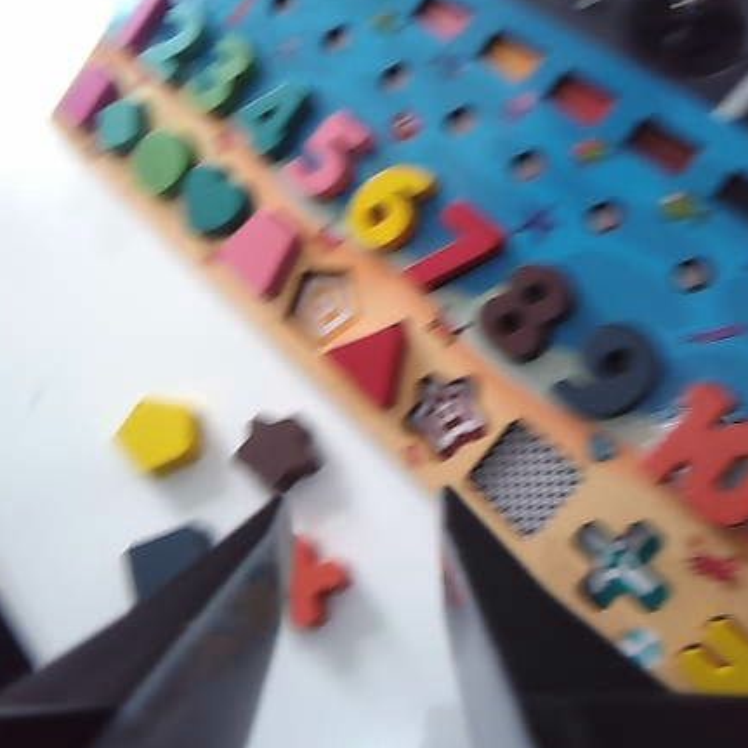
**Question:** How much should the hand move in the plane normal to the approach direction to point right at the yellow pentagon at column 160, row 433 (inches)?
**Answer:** The in-plane displacement from the gripper axis to the yellow pentagon at column 160, row 433 amounts to 3.8 in left and 3.2 in down.

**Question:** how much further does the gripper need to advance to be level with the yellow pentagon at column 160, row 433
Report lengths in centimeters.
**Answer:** Around 18.0 cm forward.

